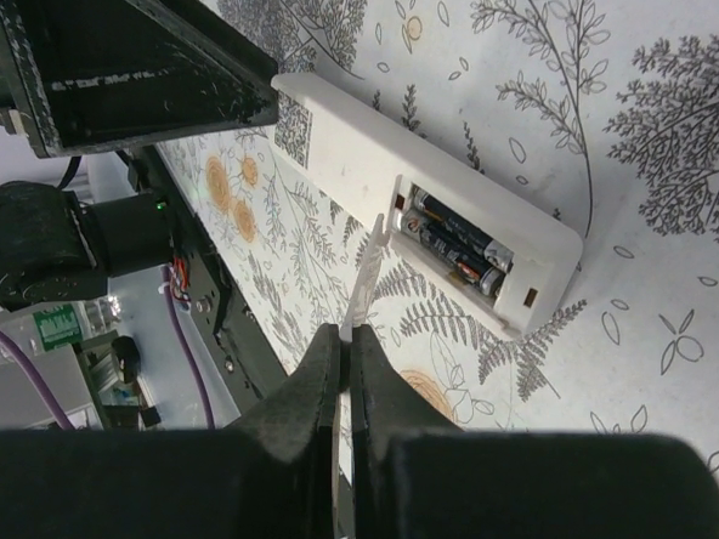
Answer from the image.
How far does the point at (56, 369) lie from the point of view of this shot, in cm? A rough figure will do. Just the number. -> 209
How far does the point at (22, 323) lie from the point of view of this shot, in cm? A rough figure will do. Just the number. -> 77
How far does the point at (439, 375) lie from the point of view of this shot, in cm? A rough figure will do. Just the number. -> 22
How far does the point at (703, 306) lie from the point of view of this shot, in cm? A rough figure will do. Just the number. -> 13
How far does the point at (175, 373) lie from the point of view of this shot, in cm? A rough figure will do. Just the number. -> 63
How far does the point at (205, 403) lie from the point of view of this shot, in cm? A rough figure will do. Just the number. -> 51
